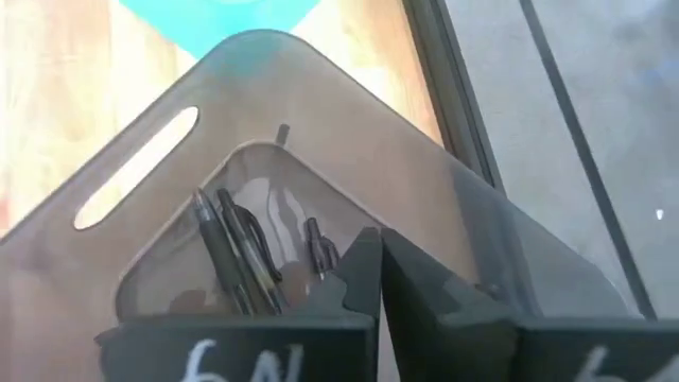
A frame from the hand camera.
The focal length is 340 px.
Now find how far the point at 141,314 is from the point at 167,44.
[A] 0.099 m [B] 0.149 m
B
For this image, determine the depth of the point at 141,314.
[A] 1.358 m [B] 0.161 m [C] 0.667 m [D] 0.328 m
B
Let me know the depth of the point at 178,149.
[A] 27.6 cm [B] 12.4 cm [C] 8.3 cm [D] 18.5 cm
D
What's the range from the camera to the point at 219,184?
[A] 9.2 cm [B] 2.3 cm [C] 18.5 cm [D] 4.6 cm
C
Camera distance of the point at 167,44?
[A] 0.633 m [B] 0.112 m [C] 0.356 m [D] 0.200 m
D
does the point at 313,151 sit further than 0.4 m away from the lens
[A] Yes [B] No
B
